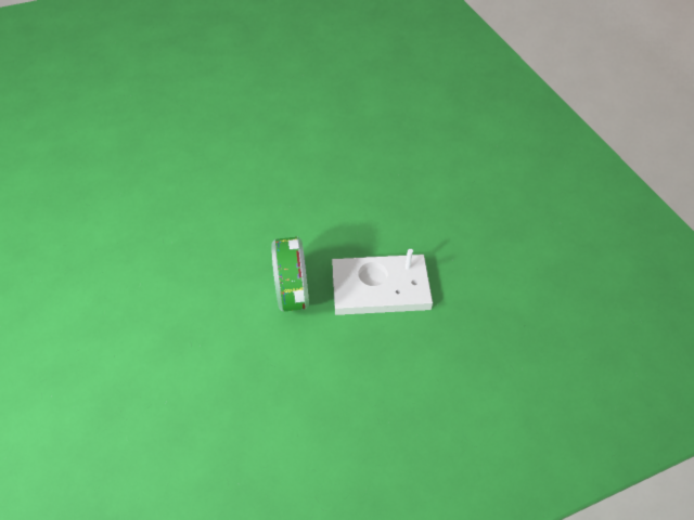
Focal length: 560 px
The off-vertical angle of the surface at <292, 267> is 65°.
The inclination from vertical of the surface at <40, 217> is 90°.
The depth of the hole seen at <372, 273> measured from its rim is 12 mm.
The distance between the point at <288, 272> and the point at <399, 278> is 146 mm.
